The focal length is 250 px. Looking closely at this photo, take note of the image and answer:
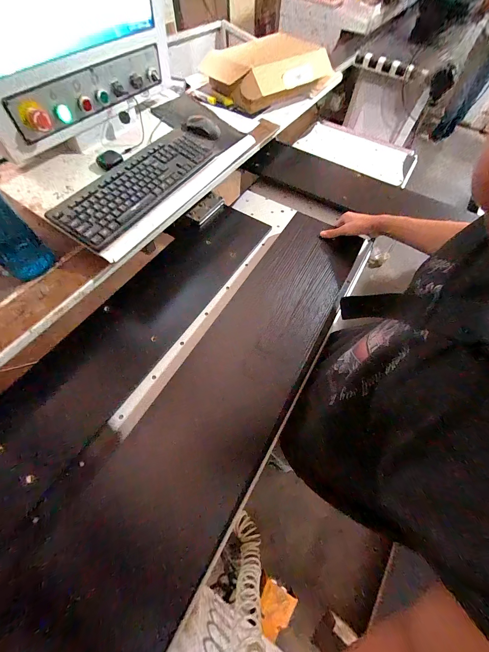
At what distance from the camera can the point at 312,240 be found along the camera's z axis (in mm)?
699

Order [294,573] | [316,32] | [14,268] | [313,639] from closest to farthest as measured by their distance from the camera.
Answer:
[14,268], [313,639], [294,573], [316,32]

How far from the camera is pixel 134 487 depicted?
0.495m

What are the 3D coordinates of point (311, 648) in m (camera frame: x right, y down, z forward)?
(0.241, 1.159, 0.912)

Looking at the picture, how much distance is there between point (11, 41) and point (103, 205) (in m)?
0.838

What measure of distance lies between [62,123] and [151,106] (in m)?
0.295

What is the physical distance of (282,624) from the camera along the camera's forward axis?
954mm

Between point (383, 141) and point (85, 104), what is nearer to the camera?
point (85, 104)

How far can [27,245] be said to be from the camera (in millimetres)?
514

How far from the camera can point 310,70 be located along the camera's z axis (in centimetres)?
92.1

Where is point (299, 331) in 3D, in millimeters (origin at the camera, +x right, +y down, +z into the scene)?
(127, 12, 582)

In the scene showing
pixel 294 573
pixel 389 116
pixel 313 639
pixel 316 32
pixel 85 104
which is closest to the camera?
pixel 85 104

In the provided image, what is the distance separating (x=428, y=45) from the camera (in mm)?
1538

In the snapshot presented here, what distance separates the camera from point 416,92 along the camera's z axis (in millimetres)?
1946

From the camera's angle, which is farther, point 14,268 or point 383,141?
point 383,141

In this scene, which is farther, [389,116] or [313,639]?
[389,116]

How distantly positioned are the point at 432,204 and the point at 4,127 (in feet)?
4.001

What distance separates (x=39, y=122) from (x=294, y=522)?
171.2 cm

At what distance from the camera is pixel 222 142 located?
2.414 ft

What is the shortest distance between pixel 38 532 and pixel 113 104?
906 millimetres

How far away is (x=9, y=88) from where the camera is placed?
1.487 ft

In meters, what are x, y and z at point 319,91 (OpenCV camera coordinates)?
(0.303, -0.944, 1.021)

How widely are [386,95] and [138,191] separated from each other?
2441 mm
